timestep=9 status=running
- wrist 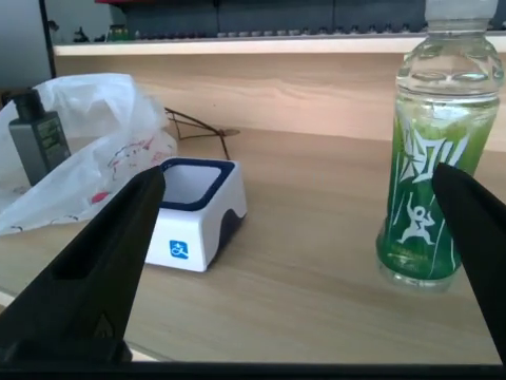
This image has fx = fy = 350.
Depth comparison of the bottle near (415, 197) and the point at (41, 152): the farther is the point at (41, 152).
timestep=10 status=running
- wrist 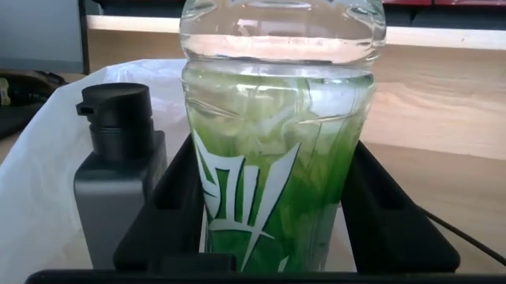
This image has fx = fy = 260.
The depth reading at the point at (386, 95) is 413 mm.
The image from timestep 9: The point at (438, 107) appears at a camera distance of 202 mm.
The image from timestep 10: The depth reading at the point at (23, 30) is 353 mm.
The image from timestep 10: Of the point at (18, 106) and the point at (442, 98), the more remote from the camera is the point at (18, 106).
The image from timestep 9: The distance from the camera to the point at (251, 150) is 588 mm.
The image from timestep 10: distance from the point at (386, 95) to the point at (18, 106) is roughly 709 mm
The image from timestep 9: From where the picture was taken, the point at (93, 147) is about 418 mm away.
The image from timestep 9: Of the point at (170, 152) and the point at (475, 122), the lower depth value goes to the point at (475, 122).
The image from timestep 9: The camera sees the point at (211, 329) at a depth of 255 mm.
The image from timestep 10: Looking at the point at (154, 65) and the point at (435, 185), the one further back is the point at (435, 185).
